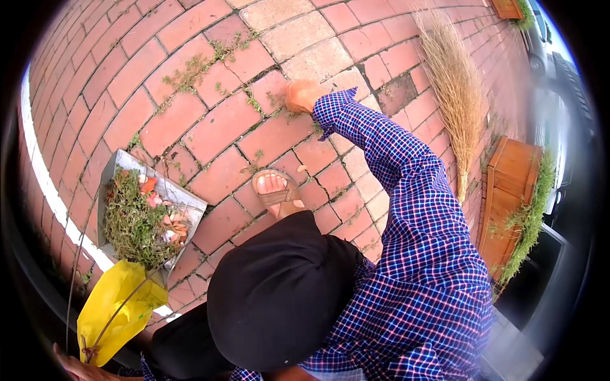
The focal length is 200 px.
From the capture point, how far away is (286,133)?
519 mm

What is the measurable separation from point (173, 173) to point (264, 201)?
0.274 metres

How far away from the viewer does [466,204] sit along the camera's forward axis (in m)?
1.008

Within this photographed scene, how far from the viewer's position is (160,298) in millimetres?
410

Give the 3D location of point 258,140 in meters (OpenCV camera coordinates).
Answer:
(-0.114, -0.121, 0.505)

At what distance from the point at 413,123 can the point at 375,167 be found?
492mm

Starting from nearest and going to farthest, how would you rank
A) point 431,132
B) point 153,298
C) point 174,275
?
1. point 153,298
2. point 174,275
3. point 431,132

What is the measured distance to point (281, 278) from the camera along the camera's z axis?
15.4 cm

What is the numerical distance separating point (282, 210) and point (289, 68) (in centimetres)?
39.0

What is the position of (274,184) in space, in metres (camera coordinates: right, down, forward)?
(-0.070, -0.003, 0.520)

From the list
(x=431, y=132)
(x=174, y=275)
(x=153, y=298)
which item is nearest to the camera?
(x=153, y=298)

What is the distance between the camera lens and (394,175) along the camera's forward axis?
1.028 feet

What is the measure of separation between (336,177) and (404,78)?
0.465 m

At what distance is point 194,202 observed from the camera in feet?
1.600

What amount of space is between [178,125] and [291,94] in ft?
1.003

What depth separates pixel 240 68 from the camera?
16.61 inches

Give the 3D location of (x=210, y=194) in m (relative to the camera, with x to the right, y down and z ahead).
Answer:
(-0.258, 0.023, 0.514)

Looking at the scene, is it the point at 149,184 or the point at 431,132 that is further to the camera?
the point at 431,132

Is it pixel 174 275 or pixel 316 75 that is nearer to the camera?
pixel 316 75

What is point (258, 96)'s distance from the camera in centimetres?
46.4

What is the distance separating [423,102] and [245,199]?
760mm

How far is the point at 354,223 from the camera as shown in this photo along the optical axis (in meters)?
0.714

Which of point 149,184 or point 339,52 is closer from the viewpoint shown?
point 149,184
